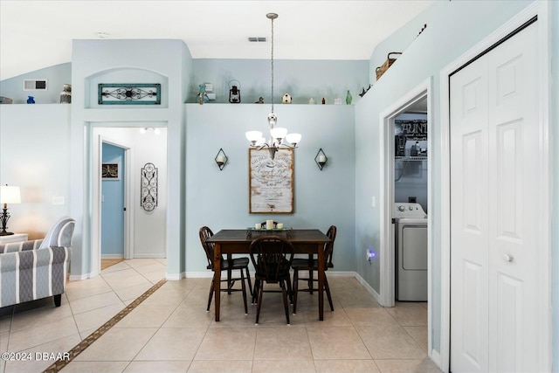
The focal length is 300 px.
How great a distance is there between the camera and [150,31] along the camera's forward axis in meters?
4.13

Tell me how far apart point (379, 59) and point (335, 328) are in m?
3.74

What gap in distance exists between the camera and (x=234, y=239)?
3.08m

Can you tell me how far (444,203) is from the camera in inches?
83.7

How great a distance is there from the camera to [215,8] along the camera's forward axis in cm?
356

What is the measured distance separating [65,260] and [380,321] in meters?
3.46

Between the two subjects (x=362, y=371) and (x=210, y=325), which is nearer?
(x=362, y=371)

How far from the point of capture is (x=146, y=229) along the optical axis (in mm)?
5855

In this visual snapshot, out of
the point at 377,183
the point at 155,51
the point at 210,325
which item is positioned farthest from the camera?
the point at 155,51

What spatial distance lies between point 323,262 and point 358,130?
2168 mm

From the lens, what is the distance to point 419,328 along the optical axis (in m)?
2.85

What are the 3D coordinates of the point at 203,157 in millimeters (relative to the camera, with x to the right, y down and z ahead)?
(-1134, -433, 4508)

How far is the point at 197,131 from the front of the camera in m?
4.50

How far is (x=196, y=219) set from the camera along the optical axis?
449cm

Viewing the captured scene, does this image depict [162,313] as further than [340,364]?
Yes

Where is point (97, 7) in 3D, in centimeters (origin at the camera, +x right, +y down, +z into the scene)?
(-215, -212, 355)

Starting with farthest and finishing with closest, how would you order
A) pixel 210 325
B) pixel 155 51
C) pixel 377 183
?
pixel 155 51 → pixel 377 183 → pixel 210 325

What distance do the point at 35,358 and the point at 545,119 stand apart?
11.8 feet

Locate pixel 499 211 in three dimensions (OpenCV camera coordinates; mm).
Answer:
(1196, 138, 1635)

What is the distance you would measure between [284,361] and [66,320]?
228 centimetres

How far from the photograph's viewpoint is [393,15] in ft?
12.0

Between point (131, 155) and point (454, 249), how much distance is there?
5608 millimetres

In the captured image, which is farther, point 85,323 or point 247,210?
point 247,210
